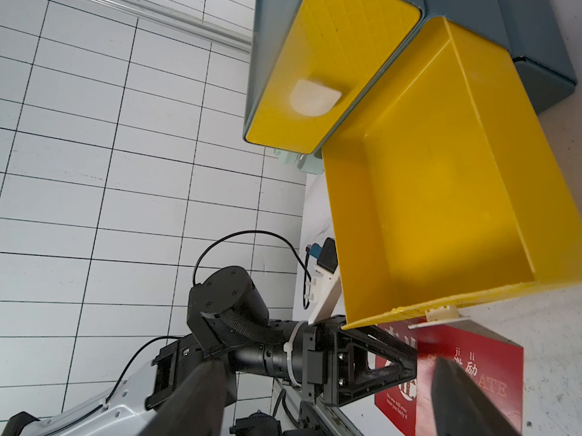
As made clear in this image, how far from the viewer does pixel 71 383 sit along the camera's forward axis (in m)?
0.713

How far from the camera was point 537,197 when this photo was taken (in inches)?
6.10

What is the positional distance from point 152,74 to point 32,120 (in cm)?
25.0

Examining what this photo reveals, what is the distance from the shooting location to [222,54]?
33.52 inches

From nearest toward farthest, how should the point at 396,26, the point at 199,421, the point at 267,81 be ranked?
the point at 199,421
the point at 396,26
the point at 267,81

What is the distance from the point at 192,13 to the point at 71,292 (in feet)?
2.074

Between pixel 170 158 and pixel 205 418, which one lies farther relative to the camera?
pixel 170 158

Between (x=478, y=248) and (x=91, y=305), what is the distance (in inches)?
29.50

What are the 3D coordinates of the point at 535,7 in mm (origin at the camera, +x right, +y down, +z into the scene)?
(197, -159, 232)

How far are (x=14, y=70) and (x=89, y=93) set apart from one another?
0.432 ft

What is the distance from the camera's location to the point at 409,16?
0.604ft

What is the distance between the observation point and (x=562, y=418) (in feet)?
0.737

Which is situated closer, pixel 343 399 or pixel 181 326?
pixel 343 399

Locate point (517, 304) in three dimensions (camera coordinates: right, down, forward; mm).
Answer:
(193, 69, 264)

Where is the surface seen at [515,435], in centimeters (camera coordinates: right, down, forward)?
(4.6, 4.1, 6.5)

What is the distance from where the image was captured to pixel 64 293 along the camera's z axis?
2.357 ft

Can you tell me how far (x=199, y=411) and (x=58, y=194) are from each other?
789 millimetres

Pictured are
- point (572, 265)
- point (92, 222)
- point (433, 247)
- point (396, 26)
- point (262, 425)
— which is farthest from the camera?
point (92, 222)

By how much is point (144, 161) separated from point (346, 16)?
692mm

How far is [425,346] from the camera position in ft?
1.186

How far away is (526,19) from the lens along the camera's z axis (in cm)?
21.9

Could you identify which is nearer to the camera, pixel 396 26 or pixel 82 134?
pixel 396 26

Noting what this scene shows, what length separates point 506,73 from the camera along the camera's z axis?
0.190 meters
